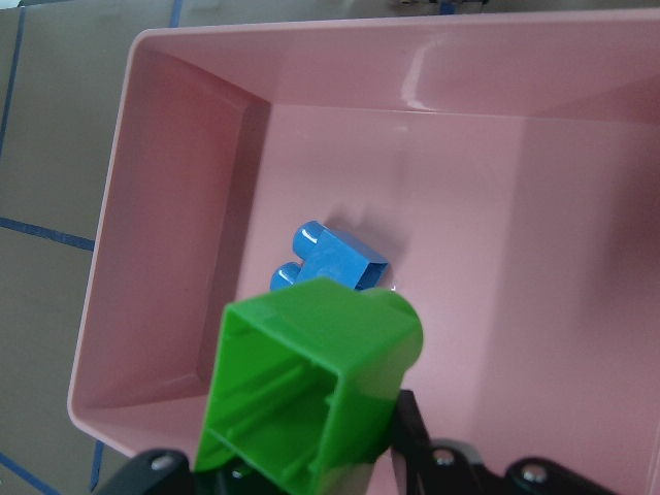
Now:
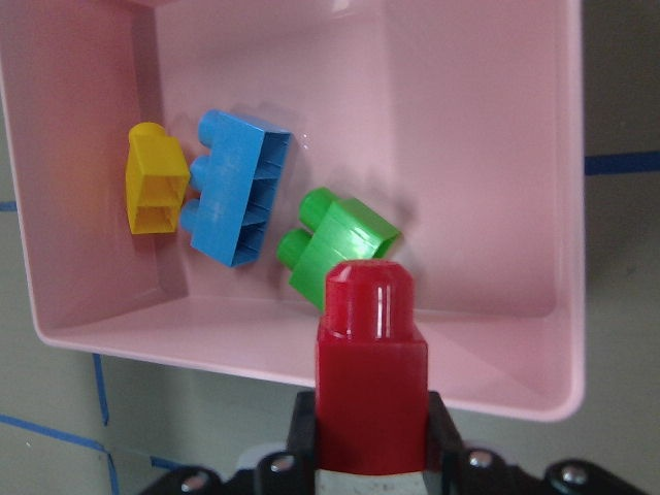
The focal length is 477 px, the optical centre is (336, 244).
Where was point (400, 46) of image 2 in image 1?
[527, 217]
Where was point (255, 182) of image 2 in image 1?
hidden
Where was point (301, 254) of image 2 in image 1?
hidden
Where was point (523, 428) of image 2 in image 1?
out of view
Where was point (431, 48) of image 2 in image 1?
[560, 229]
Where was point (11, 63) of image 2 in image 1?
[130, 130]
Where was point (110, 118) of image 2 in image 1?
[201, 195]
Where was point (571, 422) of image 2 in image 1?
out of view
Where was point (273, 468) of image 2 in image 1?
on the gripper
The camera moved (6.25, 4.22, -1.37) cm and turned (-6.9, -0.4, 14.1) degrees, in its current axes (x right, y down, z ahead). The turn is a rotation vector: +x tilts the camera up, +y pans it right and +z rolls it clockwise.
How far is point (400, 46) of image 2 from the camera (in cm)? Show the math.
In image 1: (527, 217)
Lens distortion: small
Without the rotation = (527, 217) rotated by (6.9, 0.4, -14.1) degrees = (515, 112)
Parallax in x = 515 − 400 = 115 px
Pixels from centre = 515 − 336 = 179 px
Depth = (focal length × move right − pixels from centre × move ahead) / parallax = (477 × 6.25 − 179 × (-1.37)) / 115 = (2981.25 − (-245.23)) / 115 = 3226.48 / 115 = 28.1 cm
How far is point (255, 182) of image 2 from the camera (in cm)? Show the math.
In image 1: hidden, so can't triangulate
Estimated depth ≈ 31.6 cm
